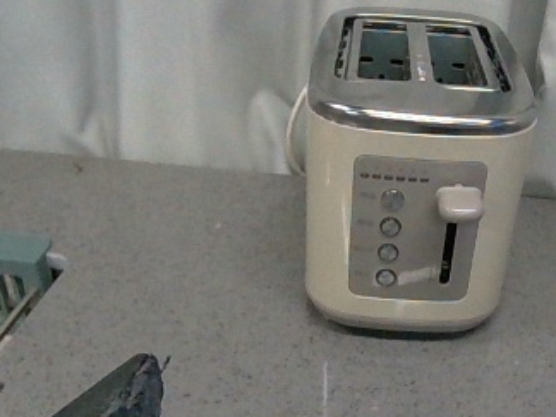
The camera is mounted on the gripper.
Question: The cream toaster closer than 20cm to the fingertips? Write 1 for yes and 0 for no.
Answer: 0

